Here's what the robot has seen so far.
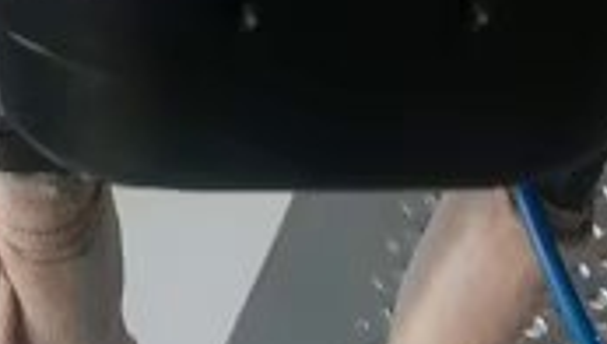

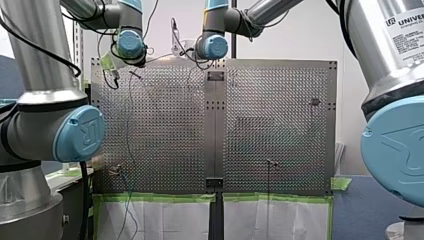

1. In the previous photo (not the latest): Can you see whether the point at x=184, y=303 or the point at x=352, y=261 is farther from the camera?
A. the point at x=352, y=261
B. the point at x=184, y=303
B
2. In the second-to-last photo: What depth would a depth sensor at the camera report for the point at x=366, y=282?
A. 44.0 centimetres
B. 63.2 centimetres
A
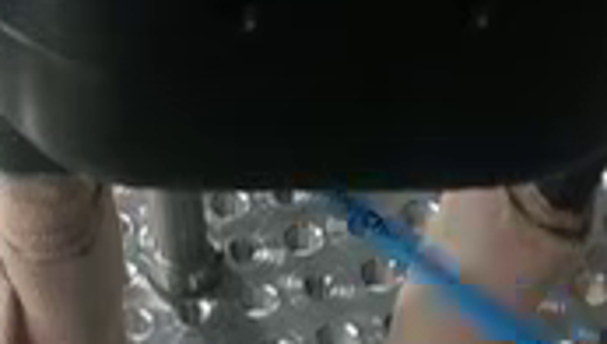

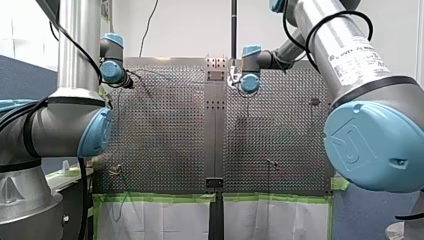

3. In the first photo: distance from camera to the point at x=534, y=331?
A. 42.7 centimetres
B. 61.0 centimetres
A
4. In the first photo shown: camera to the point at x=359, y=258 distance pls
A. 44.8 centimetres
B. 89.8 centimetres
A
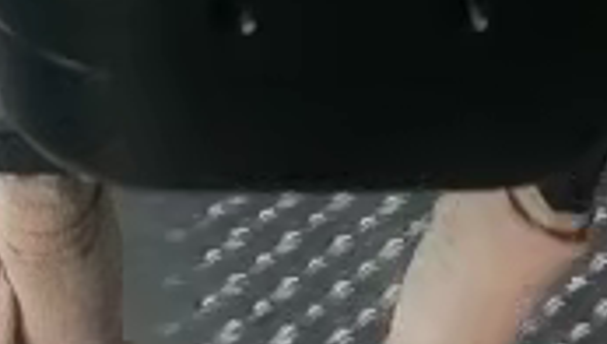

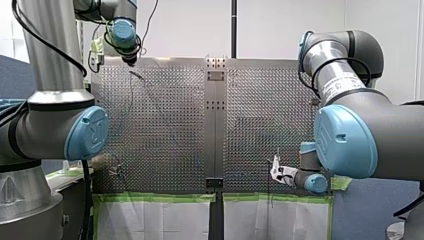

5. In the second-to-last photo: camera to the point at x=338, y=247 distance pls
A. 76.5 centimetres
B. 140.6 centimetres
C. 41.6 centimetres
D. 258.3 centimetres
C
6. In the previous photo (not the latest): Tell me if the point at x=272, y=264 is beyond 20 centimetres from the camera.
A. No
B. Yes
B
